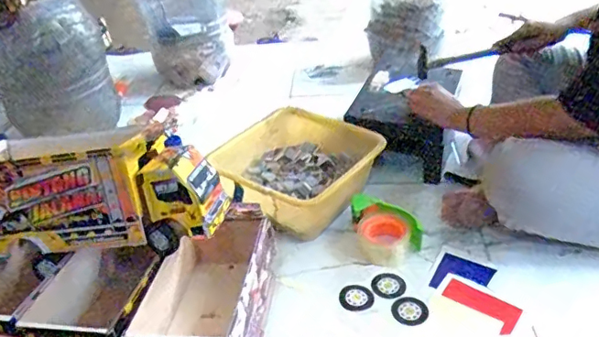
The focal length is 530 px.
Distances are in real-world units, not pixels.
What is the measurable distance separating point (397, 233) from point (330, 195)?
133mm

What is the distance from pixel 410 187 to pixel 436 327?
1.130 ft

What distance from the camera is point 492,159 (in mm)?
885

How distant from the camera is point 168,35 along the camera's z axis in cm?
143.3

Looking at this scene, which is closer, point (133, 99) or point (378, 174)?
point (378, 174)

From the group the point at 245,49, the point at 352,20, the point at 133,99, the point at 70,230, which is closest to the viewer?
the point at 70,230

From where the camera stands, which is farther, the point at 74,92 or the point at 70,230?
the point at 74,92

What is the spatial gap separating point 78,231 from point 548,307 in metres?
0.70

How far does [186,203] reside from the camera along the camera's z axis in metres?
0.70

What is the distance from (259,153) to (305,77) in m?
0.42

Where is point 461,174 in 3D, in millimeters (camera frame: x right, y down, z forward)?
(332, 12, 1090)

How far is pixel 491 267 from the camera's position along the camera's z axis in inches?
35.24

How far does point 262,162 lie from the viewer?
3.587 feet

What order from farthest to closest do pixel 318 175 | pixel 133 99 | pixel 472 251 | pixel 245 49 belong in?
pixel 245 49, pixel 133 99, pixel 318 175, pixel 472 251

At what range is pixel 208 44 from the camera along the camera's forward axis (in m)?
1.45

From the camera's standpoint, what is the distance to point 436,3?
52.09 inches

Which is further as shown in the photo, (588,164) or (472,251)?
(472,251)

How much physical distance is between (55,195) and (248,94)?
0.87 m

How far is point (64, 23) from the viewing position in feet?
3.79

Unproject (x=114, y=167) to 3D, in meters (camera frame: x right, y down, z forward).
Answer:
(-0.237, -0.002, 0.679)

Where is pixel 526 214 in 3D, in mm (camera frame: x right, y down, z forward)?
(365, 75, 856)

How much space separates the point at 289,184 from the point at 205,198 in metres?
0.36

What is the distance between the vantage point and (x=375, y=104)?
1096 mm
